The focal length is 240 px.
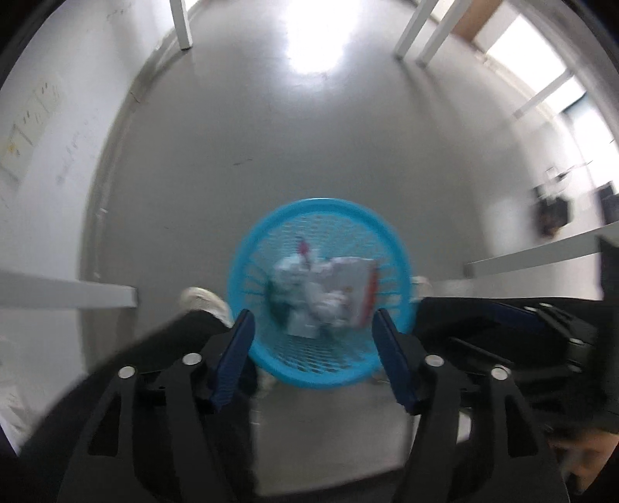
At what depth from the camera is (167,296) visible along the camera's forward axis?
49.9cm

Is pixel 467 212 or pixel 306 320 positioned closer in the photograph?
pixel 306 320

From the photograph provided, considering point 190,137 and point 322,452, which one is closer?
point 322,452

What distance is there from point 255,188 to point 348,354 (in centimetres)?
45.3

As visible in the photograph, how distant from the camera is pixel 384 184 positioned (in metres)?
0.657

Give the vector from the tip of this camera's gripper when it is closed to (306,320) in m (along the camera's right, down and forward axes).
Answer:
(-0.013, 0.104, 0.366)

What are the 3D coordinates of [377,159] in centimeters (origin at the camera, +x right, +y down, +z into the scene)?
(19.9, -29.7, 67.0)

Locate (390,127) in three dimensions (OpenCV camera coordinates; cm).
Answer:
(26.9, -44.4, 70.7)

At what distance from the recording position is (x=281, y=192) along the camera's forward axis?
23.50 inches

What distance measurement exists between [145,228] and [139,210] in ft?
0.198

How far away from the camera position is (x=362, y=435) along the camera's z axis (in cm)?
51.3

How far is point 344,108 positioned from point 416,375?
0.827m

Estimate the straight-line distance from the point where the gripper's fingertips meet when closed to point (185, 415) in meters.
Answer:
0.090

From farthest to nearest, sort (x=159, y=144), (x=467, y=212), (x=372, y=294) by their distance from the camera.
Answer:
(x=467, y=212)
(x=159, y=144)
(x=372, y=294)

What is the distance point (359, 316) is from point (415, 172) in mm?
525

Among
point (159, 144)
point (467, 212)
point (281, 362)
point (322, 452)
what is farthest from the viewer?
point (467, 212)

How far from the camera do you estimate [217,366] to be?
75 millimetres

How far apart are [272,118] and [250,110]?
0.083 m

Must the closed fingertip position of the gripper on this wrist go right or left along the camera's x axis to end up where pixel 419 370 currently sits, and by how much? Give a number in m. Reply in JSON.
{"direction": "right", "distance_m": 0.038}

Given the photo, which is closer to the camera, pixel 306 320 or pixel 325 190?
pixel 306 320

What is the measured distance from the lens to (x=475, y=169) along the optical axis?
2.481 feet

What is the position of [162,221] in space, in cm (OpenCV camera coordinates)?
(-39.4, -9.1, 52.9)

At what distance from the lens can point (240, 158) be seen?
0.596 metres

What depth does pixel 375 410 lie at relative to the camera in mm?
534

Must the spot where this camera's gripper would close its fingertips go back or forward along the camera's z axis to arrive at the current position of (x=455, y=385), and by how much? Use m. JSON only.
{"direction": "back", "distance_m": 0.072}

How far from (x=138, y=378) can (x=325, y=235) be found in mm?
396

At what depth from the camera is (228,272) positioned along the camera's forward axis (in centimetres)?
53.8
